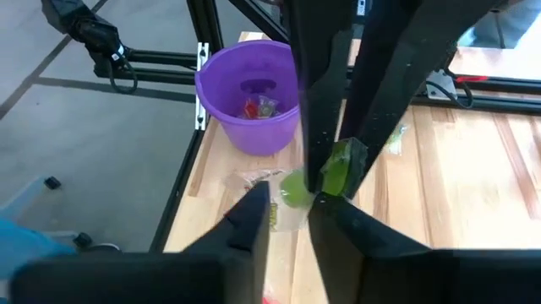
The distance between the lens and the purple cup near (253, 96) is 0.49 m.
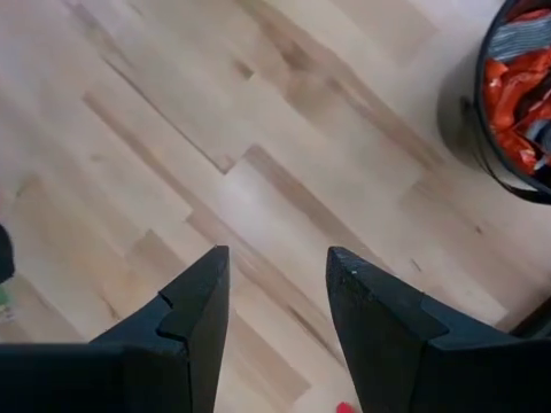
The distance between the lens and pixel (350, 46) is 0.33 m.
